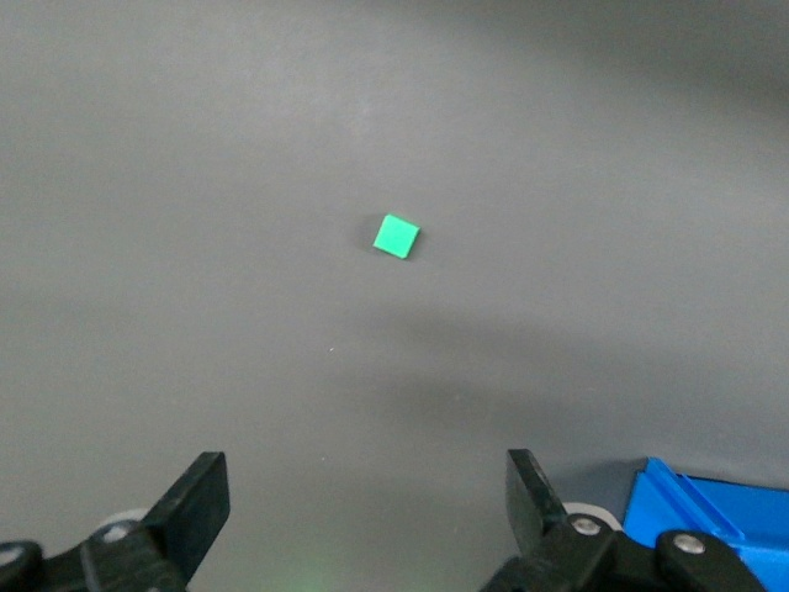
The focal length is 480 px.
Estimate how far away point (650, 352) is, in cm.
54.9
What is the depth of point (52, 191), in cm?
52.2
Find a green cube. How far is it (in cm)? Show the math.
Location: (396, 237)
Opposite edges: (389, 253), (403, 219)
Apparent size = sqrt((403 - 389)**2 + (253 - 219)**2) = 37 px
True size ~ 3.9 cm
Distance from the camera = focal length * true size / apparent size = 480 * 3.9 / 37 = 50.6 cm
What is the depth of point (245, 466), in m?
0.589
